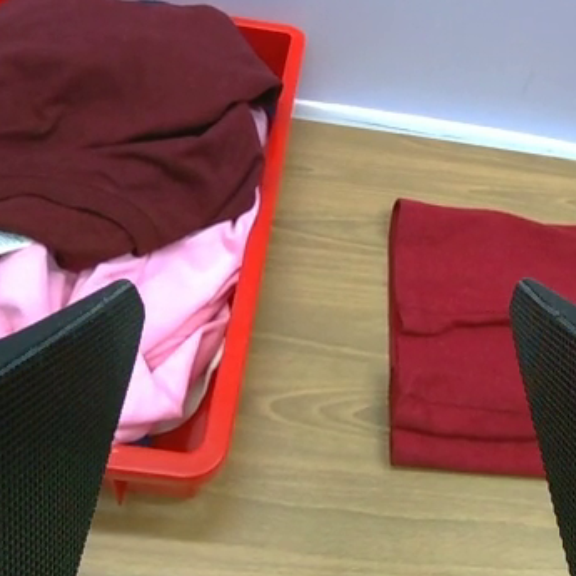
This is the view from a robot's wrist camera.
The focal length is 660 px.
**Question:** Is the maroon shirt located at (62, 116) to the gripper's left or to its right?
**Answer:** left

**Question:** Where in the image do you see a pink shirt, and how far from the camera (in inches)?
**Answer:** (171, 308), 16.1 in

